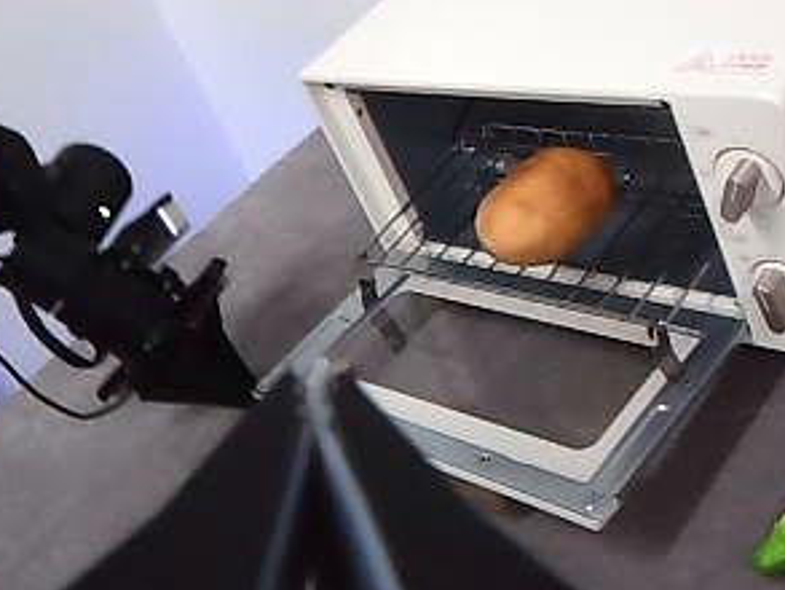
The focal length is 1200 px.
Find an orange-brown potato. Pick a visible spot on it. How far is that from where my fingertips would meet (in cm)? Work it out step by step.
Where the fingertips would meet: pixel (322, 398), depth ≈ 13.4 cm
Orange-brown potato: pixel (550, 202), depth ≈ 71.1 cm
Ahead = object depth - fingertip depth = 71.1 - 13.4 = 57.7 cm
Right of the fingertips ≈ 13.4 cm
Down from the fingertips ≈ -0.4 cm
Distance = sqrt(ahead^2 + right^2 + down^2) = sqrt(57.7^2 + 13.4^2 + (-0.4)^2) = 59.2 cm
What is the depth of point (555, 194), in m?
0.712
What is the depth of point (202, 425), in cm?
89.6
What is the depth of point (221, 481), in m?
0.100
